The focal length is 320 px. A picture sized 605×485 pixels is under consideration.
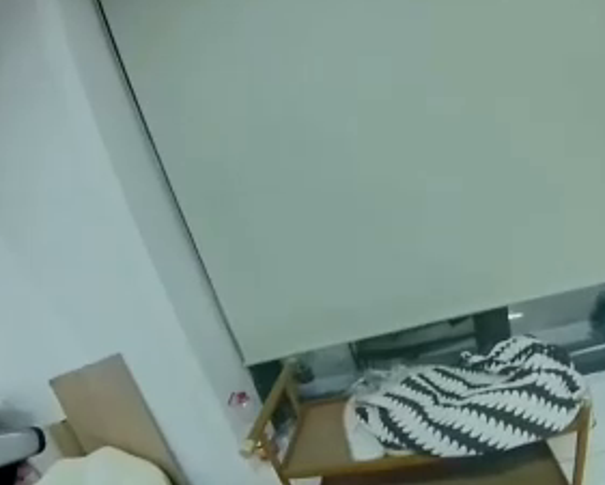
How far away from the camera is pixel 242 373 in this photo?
1.165m

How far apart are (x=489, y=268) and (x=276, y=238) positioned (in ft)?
2.209

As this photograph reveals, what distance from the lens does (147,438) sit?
3.583 ft

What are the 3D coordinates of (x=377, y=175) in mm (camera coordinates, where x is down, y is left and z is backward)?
(-202, -220, -1000)

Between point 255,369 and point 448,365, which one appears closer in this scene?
point 448,365

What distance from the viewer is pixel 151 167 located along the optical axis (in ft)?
3.811

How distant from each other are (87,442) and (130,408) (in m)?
0.488

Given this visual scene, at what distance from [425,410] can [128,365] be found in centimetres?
107.8

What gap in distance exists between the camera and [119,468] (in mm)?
1017

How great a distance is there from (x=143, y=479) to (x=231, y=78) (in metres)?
1.534

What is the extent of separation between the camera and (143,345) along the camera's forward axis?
1.054 metres

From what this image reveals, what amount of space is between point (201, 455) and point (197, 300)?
631 millimetres

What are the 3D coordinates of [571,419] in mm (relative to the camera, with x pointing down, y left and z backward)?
(281, -512, -449)

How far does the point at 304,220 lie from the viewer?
106.8 centimetres

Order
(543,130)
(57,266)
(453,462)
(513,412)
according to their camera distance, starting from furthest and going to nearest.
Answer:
1. (57,266)
2. (543,130)
3. (453,462)
4. (513,412)

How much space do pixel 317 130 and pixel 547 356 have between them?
0.852 metres

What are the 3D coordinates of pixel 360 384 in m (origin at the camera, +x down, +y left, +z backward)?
(0.358, -0.156, -0.779)

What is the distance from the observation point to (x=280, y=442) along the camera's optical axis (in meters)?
1.086

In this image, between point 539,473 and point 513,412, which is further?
point 539,473

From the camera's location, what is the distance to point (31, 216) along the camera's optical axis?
1140mm

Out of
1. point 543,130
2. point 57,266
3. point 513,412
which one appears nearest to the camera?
point 513,412

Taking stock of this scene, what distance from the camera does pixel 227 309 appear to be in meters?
1.175

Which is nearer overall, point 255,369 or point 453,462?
point 453,462
